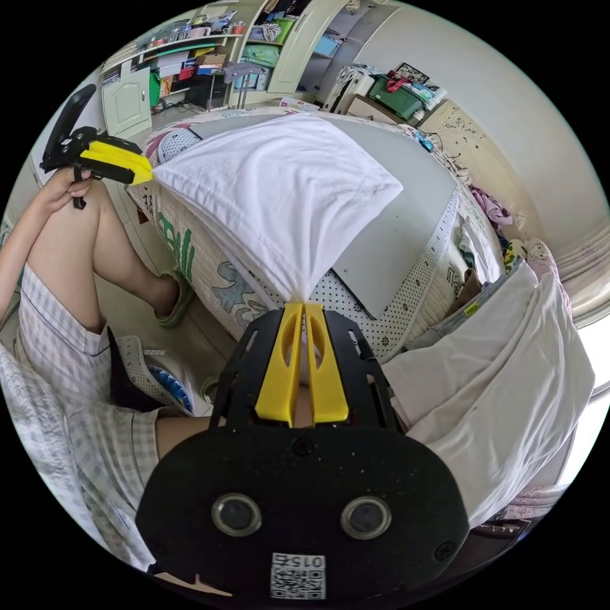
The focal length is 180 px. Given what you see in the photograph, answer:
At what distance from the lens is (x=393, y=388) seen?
189mm

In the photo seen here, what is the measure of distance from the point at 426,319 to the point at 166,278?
30.01 inches

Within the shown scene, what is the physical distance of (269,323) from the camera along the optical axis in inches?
3.86

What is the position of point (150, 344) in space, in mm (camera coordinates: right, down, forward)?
(-639, 146, 561)

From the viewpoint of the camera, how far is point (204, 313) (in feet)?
2.20

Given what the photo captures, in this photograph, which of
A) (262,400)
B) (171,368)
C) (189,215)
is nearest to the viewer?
(262,400)

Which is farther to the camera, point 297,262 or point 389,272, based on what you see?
point 389,272

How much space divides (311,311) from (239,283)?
14.4cm

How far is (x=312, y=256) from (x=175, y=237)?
0.845 ft

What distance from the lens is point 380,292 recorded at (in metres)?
0.22

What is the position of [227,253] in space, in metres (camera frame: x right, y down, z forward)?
(-0.093, -0.065, 0.194)

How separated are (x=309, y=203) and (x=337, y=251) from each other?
0.07 m

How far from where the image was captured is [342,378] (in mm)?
70

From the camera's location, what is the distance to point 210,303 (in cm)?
30.2

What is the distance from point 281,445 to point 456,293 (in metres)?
0.48

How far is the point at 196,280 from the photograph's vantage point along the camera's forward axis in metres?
0.29

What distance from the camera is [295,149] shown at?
214 mm

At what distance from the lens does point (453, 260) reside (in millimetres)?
367

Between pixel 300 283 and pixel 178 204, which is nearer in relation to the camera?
pixel 300 283

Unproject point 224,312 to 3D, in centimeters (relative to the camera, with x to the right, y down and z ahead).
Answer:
(-13.8, 0.8, 28.5)

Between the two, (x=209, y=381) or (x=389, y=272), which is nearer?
(x=389, y=272)

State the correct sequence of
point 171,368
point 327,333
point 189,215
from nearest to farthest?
point 327,333 → point 189,215 → point 171,368

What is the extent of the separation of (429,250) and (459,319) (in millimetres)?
167
